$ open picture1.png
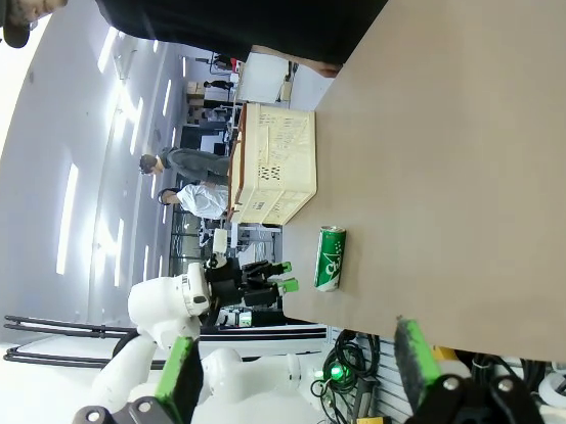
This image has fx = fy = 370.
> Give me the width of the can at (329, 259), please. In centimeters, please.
5.2
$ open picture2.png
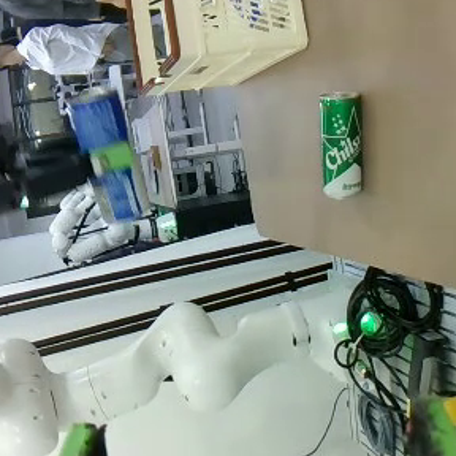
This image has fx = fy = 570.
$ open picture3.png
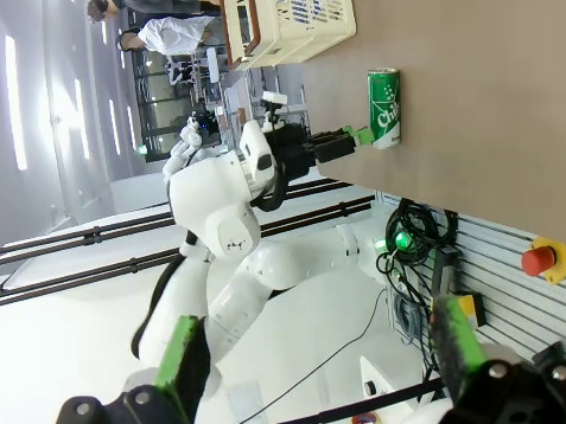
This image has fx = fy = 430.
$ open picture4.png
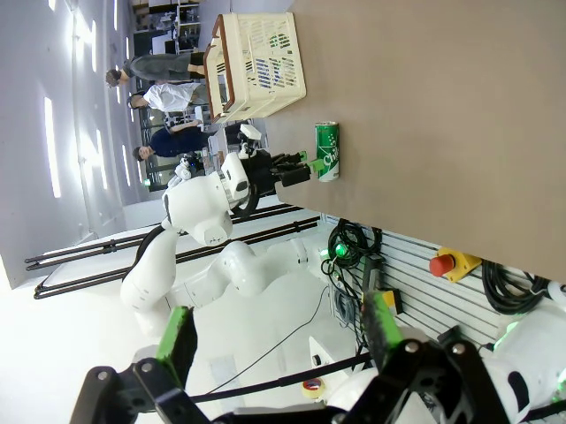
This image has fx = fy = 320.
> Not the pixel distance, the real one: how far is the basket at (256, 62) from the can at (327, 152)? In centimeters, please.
29.9
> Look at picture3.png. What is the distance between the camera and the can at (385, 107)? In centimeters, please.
70.8
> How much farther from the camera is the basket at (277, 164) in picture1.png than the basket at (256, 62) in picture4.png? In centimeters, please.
20.1
